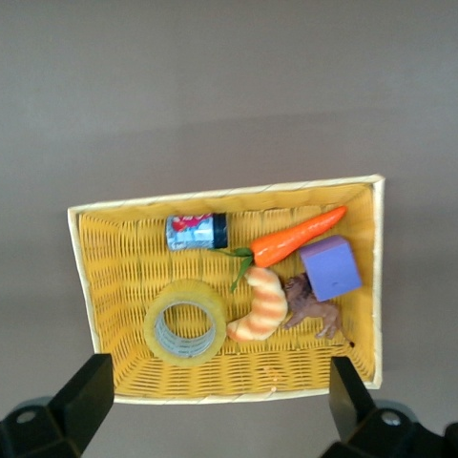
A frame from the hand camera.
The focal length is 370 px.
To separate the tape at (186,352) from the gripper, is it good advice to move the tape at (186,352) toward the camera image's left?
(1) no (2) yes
(2)

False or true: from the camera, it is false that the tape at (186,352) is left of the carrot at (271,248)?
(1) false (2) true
(1)

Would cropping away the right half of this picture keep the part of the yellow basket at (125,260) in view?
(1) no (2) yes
(2)

